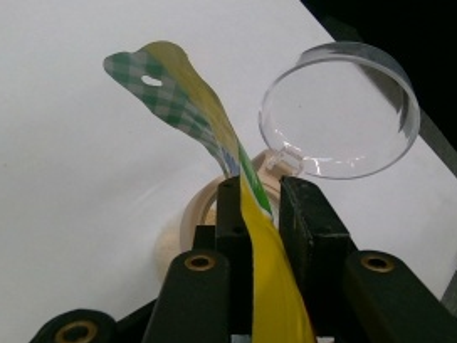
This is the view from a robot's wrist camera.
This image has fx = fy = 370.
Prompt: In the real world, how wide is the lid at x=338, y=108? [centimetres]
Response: 8.0 centimetres

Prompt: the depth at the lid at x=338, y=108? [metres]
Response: 0.194 metres

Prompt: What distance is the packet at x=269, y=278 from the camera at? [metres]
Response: 0.080 metres

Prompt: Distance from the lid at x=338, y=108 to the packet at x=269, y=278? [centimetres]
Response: 14.1 centimetres

